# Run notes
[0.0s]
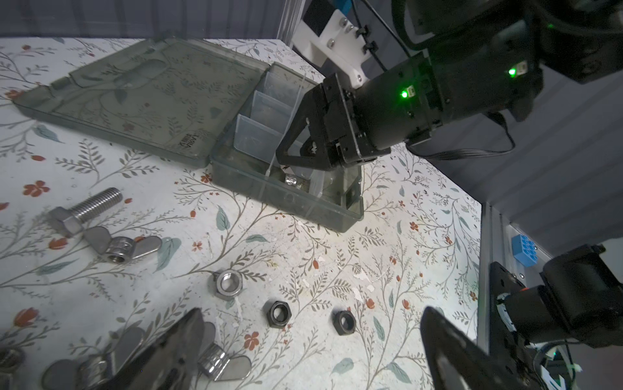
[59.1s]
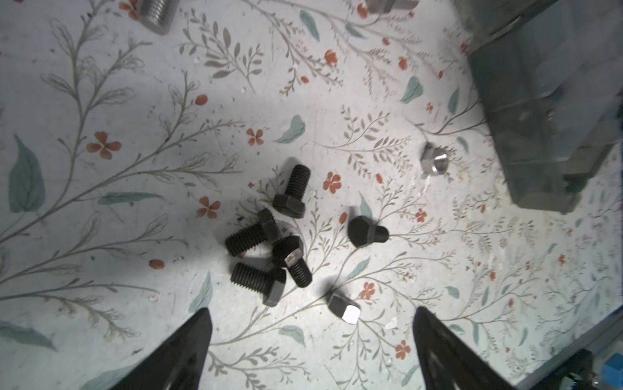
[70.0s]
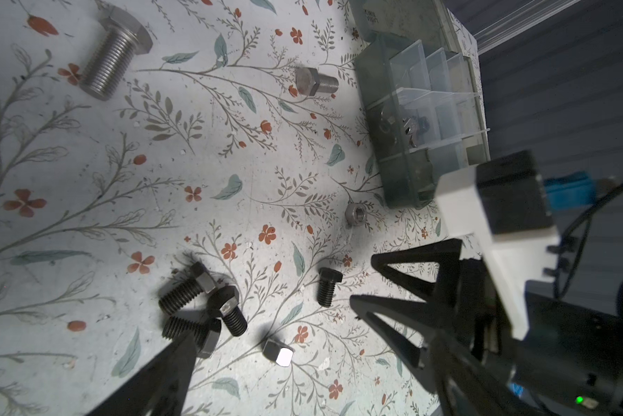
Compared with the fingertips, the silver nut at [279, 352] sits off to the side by 2.4 centimetres to the left.
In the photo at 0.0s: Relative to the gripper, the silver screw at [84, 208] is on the left.
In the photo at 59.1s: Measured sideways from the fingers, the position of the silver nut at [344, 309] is 2.5 centimetres to the right.
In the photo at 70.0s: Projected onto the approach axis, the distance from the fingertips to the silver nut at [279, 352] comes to 5.8 centimetres.
